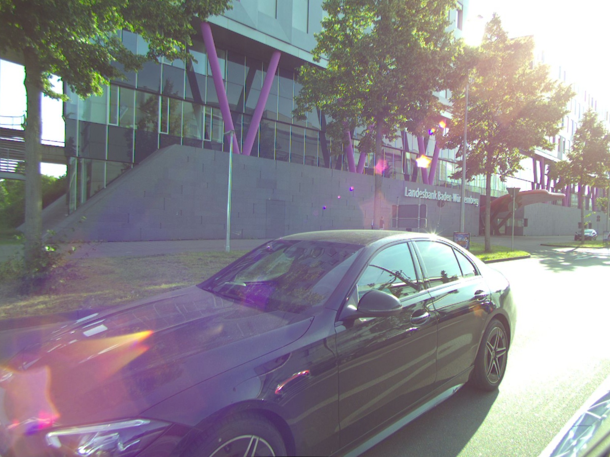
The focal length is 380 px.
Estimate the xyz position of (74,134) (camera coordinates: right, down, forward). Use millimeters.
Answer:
(-11594, -4517, 18551)

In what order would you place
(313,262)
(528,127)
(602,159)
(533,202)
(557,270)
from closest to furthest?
(313,262) < (557,270) < (528,127) < (602,159) < (533,202)

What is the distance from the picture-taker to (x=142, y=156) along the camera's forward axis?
20.7 meters

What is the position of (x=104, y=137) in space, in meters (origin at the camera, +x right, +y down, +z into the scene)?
(-10.54, -4.60, 19.46)

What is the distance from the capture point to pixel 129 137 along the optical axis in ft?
66.4

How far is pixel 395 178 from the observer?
32812mm

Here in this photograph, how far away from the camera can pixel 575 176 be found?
3410 centimetres

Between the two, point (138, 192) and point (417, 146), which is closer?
point (138, 192)

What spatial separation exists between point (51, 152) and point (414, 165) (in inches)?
1335

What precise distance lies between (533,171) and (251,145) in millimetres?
49248

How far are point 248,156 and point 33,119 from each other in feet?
52.5

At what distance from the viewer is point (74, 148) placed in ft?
61.1

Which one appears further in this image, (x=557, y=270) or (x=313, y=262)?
(x=557, y=270)

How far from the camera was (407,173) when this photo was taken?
36435 mm

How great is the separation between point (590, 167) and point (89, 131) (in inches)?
1527

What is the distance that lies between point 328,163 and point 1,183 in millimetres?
58818

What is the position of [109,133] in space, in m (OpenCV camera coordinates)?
(-10.32, -4.80, 19.59)

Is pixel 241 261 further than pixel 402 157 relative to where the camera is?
No

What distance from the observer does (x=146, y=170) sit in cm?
1868

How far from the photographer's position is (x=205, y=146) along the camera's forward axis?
23078 millimetres

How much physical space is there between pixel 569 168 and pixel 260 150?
27170mm

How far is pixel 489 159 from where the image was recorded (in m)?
20.1

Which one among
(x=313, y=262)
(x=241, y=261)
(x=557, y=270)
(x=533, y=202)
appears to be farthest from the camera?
(x=533, y=202)
